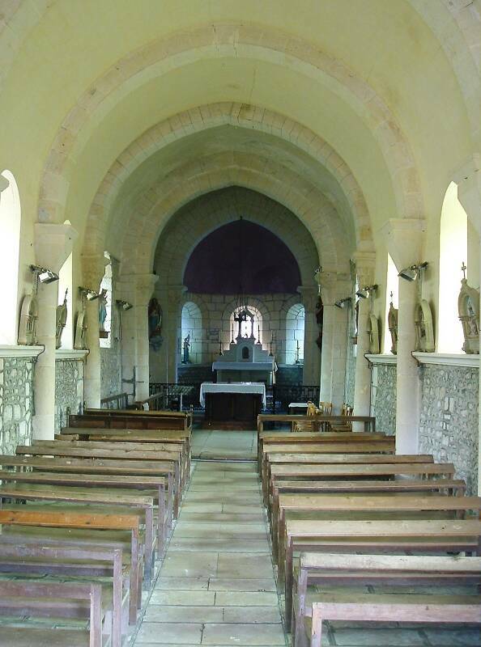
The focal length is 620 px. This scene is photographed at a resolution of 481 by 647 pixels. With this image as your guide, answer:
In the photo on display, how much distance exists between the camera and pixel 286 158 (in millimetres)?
13359

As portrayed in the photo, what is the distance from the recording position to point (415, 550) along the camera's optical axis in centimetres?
465

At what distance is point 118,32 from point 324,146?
437 centimetres

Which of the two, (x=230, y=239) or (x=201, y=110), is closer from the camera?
(x=201, y=110)

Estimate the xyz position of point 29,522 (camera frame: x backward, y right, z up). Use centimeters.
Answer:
(-425, -144, -136)

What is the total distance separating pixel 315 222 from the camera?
1443cm

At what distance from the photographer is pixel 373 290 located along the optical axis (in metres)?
11.0

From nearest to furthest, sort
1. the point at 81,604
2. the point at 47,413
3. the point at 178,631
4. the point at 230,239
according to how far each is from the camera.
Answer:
the point at 81,604 → the point at 178,631 → the point at 47,413 → the point at 230,239

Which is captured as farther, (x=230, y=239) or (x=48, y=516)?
(x=230, y=239)

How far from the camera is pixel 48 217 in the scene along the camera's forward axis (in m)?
8.25

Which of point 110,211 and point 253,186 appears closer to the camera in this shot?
point 110,211

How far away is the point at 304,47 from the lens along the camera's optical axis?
28.0 ft

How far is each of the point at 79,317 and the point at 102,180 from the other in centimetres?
252

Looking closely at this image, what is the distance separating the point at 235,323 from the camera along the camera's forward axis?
23016 mm

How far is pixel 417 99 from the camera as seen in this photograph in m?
7.48

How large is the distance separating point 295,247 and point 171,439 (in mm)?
11934

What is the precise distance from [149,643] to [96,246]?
7.96 metres

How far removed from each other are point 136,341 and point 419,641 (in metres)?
11.2

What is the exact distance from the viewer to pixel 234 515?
738 cm

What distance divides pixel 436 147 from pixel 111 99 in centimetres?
442

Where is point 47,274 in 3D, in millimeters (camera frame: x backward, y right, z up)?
(-8125, -2526, 641)

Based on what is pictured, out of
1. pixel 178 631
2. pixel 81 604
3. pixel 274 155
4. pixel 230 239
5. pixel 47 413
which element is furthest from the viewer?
pixel 230 239

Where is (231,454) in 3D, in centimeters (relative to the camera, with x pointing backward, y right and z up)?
(-1127, -17, -239)
